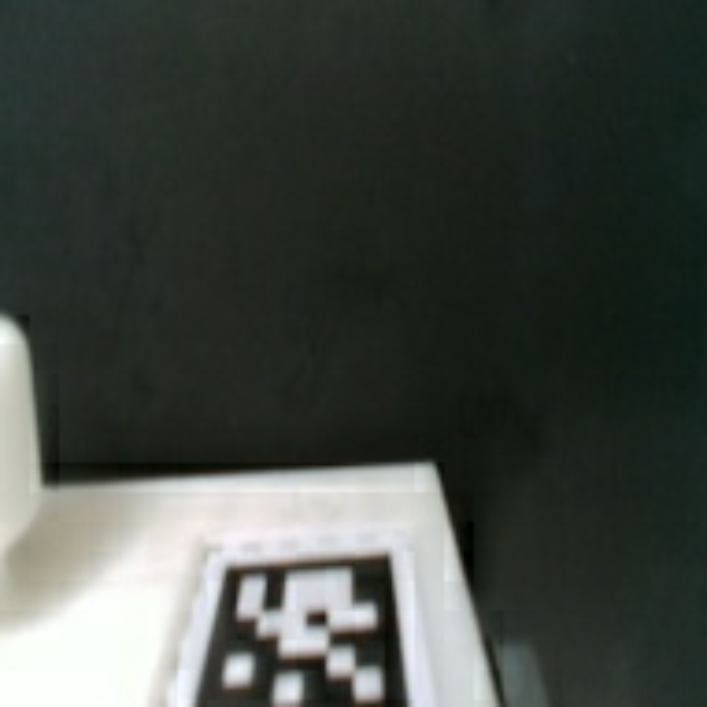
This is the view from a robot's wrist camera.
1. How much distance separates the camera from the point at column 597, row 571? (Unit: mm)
About 94 millimeters
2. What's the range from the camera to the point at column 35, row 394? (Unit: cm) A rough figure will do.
About 9 centimeters
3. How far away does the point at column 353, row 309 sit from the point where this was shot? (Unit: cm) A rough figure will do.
About 9 centimeters
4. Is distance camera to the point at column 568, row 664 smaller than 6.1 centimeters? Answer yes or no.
No
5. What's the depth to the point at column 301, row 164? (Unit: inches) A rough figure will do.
About 3 inches
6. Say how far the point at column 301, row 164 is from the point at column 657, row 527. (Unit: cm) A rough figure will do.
About 6 centimeters
